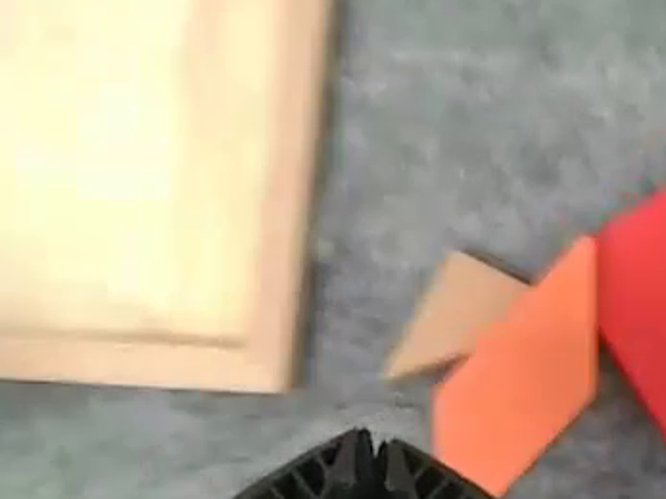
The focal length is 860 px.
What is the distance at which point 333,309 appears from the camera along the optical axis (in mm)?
208

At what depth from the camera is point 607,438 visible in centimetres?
18.9

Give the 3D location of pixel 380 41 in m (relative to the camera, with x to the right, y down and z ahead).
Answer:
(0.012, -0.052, 0.224)

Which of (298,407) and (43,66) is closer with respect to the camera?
(298,407)

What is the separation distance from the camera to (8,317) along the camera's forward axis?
0.723ft

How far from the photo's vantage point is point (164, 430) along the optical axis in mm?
209

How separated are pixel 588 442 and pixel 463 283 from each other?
4.6cm

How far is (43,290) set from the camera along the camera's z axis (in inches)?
8.68

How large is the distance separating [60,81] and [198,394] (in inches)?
3.48

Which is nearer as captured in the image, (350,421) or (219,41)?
(350,421)

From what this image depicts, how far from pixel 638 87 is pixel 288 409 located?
0.115 meters

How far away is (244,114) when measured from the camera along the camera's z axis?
223 mm

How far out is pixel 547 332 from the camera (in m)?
0.187

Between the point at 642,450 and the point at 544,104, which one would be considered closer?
the point at 642,450

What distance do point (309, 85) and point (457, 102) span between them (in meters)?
0.036

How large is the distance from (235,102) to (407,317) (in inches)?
2.75

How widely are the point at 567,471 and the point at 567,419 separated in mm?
14

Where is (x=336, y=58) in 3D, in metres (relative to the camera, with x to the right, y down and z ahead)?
(0.001, -0.048, 0.224)

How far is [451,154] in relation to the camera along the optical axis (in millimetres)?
212

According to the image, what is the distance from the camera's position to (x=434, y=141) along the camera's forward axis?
214 millimetres

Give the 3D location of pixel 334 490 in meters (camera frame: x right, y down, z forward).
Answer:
(0.000, 0.031, 0.112)

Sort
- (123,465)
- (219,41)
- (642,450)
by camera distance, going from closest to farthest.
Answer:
(642,450) → (123,465) → (219,41)

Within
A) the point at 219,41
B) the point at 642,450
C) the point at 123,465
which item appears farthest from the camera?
the point at 219,41
